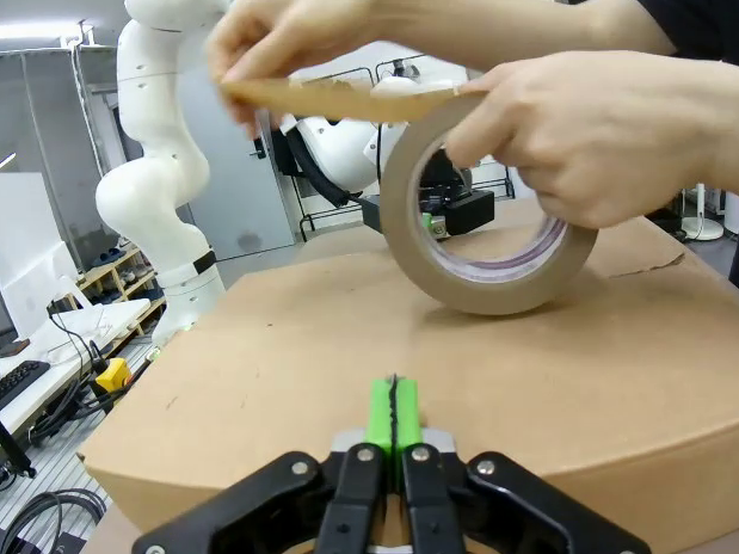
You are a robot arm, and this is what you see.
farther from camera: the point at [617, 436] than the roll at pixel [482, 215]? no
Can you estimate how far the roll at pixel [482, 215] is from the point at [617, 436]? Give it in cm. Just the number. 26.4
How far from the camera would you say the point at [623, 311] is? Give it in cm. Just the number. 19.6
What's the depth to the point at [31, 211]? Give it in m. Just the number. 0.898
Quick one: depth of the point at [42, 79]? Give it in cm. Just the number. 229.2
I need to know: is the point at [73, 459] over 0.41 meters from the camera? yes
